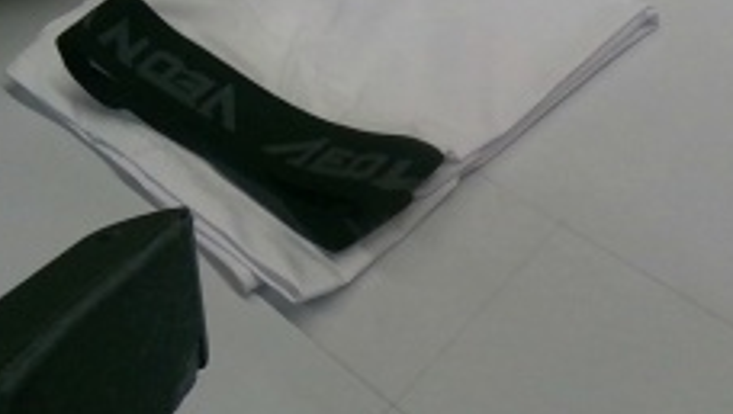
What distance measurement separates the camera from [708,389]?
21.0 cm

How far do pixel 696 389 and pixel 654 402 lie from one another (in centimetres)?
1.5

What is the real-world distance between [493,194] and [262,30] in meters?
0.136

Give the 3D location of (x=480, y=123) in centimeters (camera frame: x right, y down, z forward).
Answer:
(4.8, -3.5, 28.8)

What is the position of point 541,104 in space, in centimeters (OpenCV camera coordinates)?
(7.6, -4.4, 29.2)

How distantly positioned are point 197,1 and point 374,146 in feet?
0.395

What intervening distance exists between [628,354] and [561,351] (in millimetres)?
22

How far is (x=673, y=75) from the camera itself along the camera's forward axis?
0.299 meters

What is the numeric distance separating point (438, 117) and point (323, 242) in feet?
0.252

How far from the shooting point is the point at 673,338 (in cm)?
22.2

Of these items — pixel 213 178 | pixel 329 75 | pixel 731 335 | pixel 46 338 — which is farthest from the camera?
pixel 329 75

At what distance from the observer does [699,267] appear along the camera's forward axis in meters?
0.237

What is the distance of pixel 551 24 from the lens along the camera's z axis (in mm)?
325

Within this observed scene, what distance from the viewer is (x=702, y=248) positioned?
0.242 m

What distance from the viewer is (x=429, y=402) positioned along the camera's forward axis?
0.220 m

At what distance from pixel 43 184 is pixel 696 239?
0.252 m

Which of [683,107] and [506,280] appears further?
[683,107]

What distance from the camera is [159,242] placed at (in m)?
0.082

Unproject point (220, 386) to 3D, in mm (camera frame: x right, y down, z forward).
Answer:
(-45, 57, 232)

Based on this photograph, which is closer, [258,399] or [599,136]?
[258,399]

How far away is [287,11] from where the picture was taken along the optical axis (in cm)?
33.7

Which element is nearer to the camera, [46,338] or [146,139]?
[46,338]

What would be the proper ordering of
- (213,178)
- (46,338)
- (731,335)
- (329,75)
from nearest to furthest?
(46,338)
(731,335)
(213,178)
(329,75)
